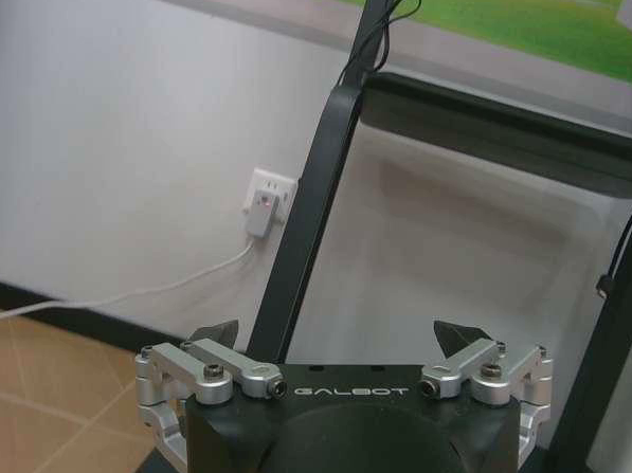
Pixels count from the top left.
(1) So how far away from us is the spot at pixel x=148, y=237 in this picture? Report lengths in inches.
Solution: ~33.2 inches.
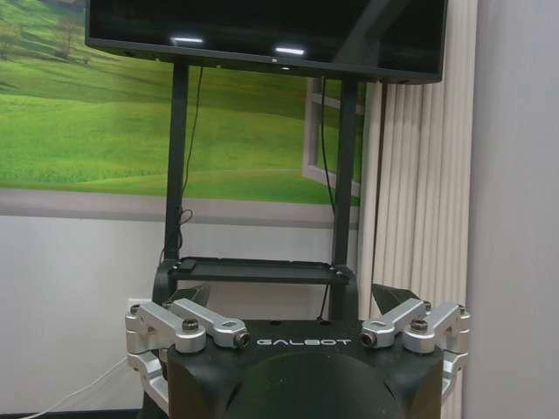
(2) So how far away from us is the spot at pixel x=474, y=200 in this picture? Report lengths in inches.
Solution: ~45.6 inches.
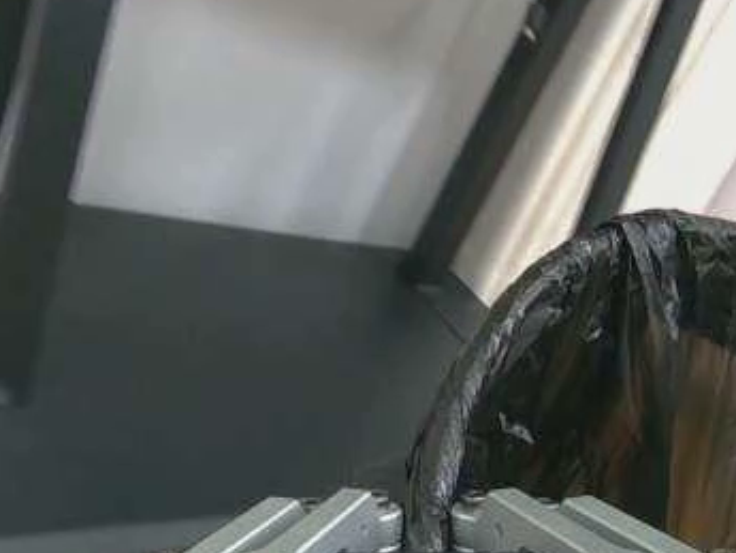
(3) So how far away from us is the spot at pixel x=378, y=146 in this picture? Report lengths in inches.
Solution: ~41.1 inches.
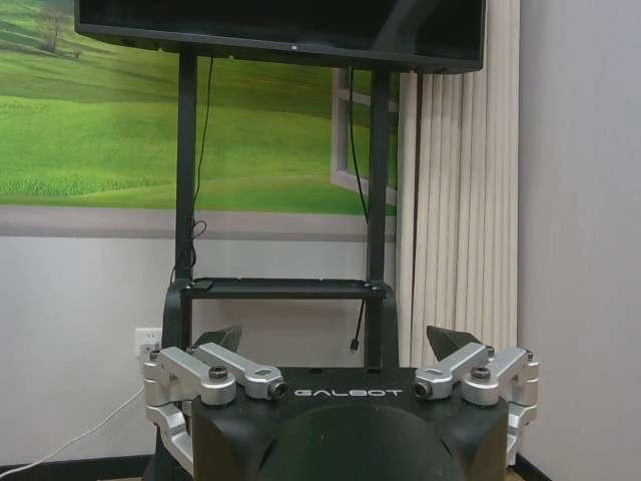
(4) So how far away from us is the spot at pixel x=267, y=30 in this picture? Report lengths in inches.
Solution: ~36.2 inches.
